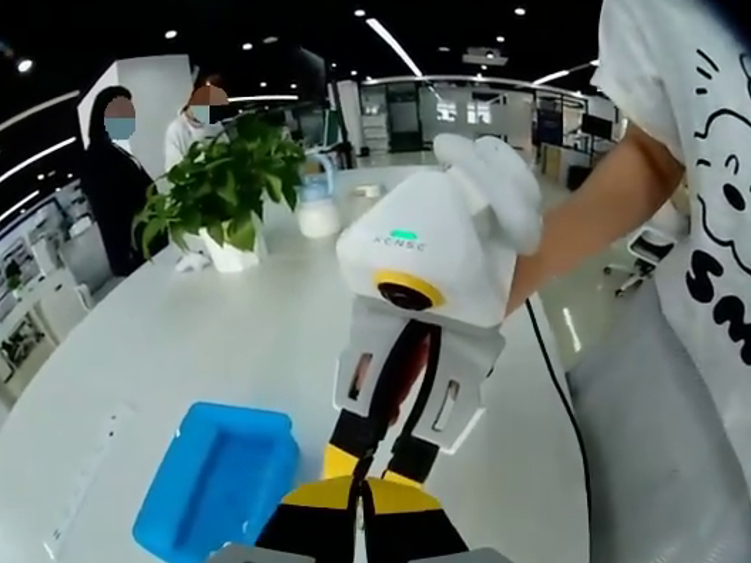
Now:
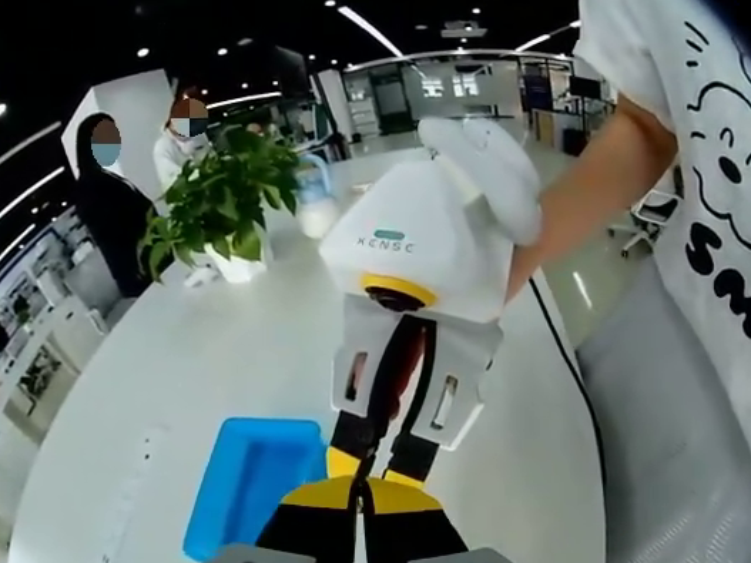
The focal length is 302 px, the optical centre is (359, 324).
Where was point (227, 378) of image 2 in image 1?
[203, 363]
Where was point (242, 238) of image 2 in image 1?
[238, 227]
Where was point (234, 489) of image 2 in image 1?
[195, 477]
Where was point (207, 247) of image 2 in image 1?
[202, 231]
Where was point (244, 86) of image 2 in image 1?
[262, 84]
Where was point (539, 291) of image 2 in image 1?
[533, 312]
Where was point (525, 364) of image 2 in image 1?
[513, 379]
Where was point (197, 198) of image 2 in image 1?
[199, 180]
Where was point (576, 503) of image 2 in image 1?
[558, 526]
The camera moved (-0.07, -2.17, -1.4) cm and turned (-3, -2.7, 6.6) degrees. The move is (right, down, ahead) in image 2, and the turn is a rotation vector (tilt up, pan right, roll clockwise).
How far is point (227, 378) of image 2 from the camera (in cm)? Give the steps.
Match in image 1: (203, 363)
Lens distortion: too large to triangulate
Depth ≈ 44.1 cm
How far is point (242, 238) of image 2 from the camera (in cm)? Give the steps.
Match in image 1: (238, 227)
Lens distortion: too large to triangulate
Depth ≈ 55.3 cm
